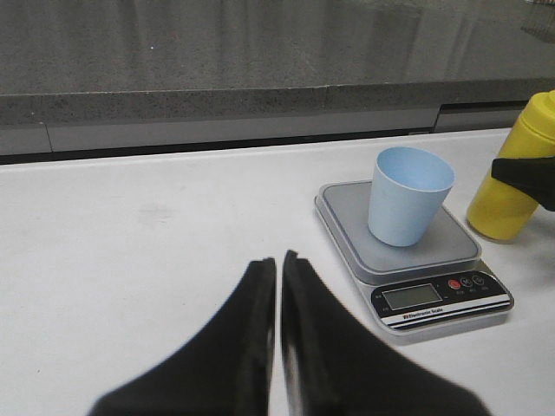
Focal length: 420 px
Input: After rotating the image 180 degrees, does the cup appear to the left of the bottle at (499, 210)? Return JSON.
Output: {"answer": "no"}
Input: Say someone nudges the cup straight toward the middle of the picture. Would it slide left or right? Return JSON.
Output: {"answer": "left"}
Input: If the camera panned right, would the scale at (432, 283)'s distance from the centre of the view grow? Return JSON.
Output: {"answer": "no"}
